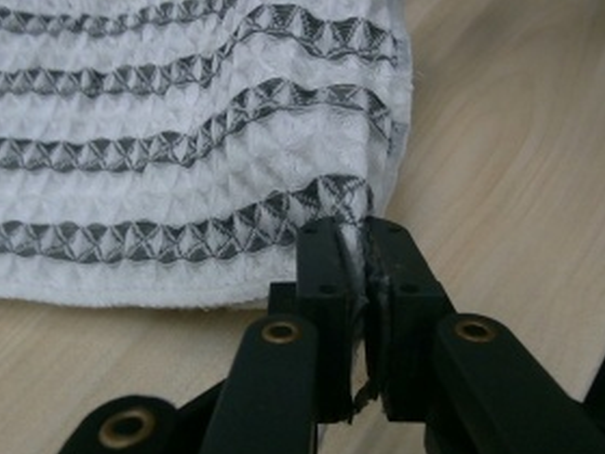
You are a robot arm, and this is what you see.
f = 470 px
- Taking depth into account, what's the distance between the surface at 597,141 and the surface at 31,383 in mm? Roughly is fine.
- 200 millimetres
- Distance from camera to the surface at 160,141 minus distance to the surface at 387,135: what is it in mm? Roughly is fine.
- 55 millimetres
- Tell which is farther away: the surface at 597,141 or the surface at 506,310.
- the surface at 597,141
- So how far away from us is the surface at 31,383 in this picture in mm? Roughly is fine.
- 139 millimetres
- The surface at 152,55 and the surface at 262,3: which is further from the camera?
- the surface at 152,55
